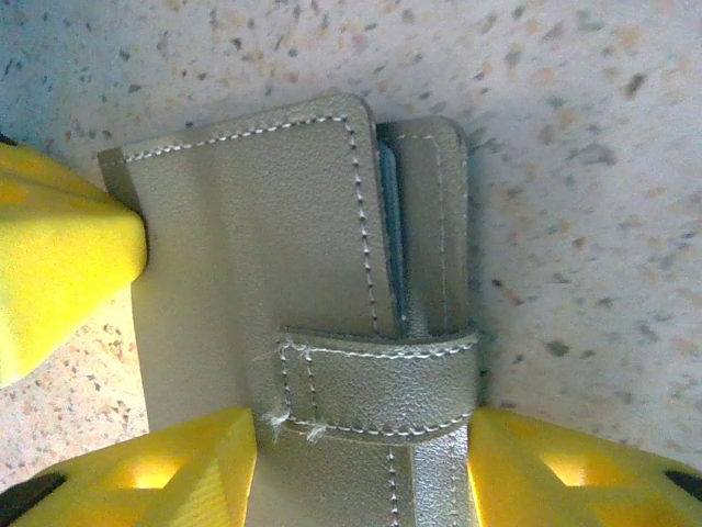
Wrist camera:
Along the gripper's own axes, the holder seen at <263, 242> is offset from the fingertips by 1.9cm to the left, 3.9cm up and 1.0cm forward.
